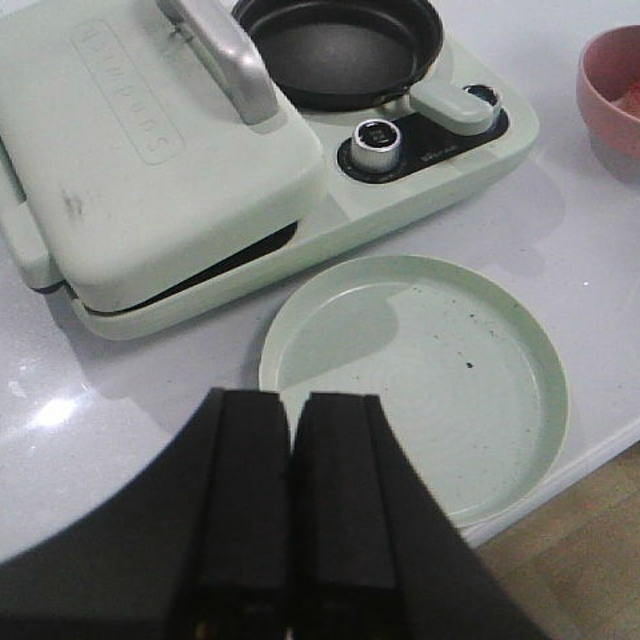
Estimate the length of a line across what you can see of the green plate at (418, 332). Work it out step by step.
Physical span: about 18.3 cm
Opposite edges: (295, 293), (556, 453)
Span in the image = sqrt((556 - 295)^2 + (453 - 293)^2) = 306 px
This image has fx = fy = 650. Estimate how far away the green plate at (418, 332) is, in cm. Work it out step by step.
Depth = focal length * physical span / span in the image = 650 * 18.3 / 306 = 38.9 cm
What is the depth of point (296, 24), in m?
0.55
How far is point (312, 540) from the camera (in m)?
0.08
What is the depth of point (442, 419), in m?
0.40
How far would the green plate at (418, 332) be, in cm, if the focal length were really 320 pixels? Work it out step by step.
Depth = focal length * physical span / span in the image = 320 * 18.3 / 306 = 19.1 cm
